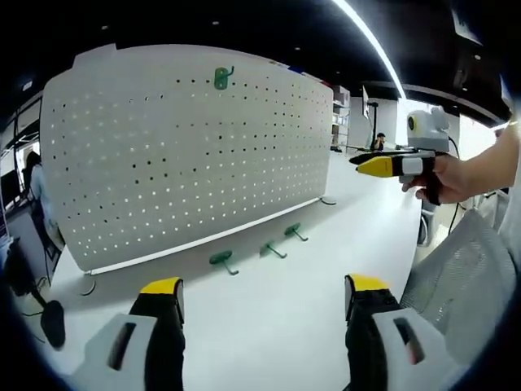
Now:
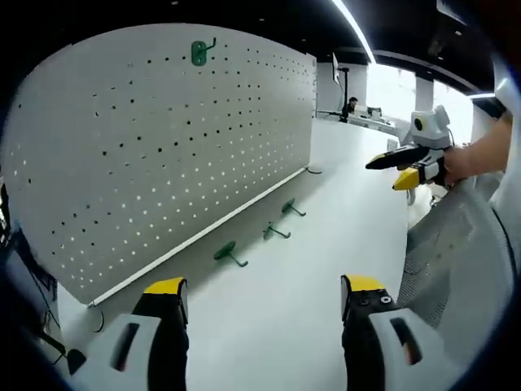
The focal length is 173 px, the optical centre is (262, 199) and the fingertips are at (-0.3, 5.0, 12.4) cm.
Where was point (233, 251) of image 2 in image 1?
[227, 260]
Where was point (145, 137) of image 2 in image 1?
[166, 144]
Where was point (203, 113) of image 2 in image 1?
[220, 132]
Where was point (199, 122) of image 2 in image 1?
[216, 140]
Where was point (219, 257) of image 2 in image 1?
[214, 261]
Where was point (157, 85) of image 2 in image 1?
[183, 103]
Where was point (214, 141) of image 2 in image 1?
[228, 159]
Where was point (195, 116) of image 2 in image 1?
[213, 134]
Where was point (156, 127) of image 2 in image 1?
[178, 138]
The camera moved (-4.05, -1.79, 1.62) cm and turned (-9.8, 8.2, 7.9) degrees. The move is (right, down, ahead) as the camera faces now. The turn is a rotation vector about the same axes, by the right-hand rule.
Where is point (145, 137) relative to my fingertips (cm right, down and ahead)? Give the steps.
In image 1: (166, 144)
Lens distortion: too large to triangulate
Estimated depth ≈ 17.7 cm
Right of the camera ≈ -15.4 cm
Down from the camera ≈ -8.1 cm
From the fingertips = (right, down, depth) − fingertips = (-15.4, -8.1, 17.7) − (-0.3, 5.0, 12.4) = (-15.1, -13.1, 5.3) cm
Between the fingers? no
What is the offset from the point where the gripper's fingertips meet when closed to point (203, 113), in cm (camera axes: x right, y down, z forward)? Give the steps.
In image 1: (220, 132)
Lens distortion: too large to triangulate
Estimated depth ≈ 23.0 cm
Right of the camera ≈ -9.1 cm
Down from the camera ≈ -13.1 cm
From the fingertips = (right, down, depth) − fingertips = (-9.1, -13.1, 23.0) − (-0.3, 5.0, 12.4) = (-8.8, -18.1, 10.6) cm
Between the fingers? no
